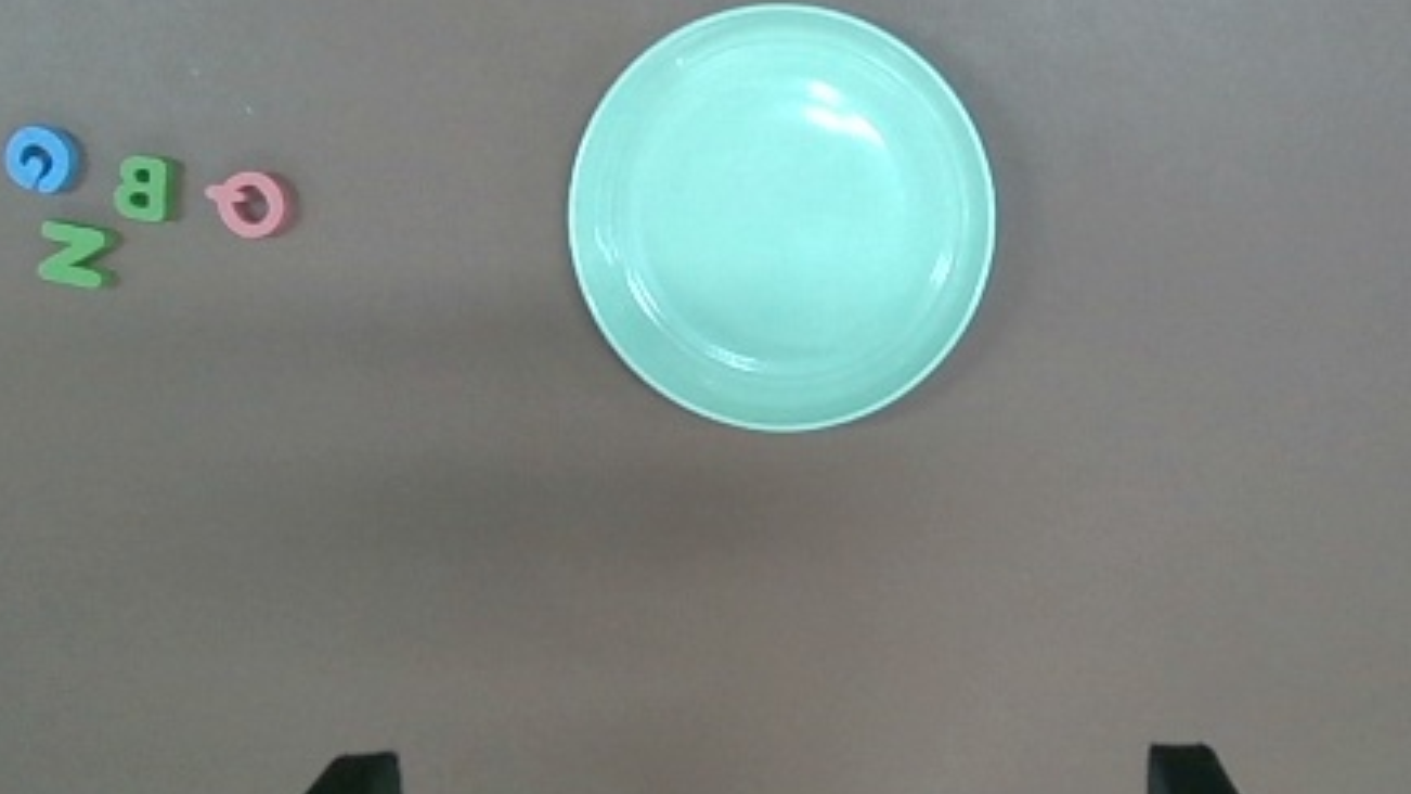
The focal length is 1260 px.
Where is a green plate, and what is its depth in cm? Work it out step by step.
Position in the image: (781, 216)
Edges: (567, 218), (996, 218)
Span in the image = 996 - 567 = 429 px
Actual span ≈ 19.9 cm
Distance = focal length · actual span / span in the image = 1260 · 19.9 / 429 = 58.4 cm
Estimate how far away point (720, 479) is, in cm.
62.8
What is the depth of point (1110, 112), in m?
0.60
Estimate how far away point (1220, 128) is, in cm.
59.6
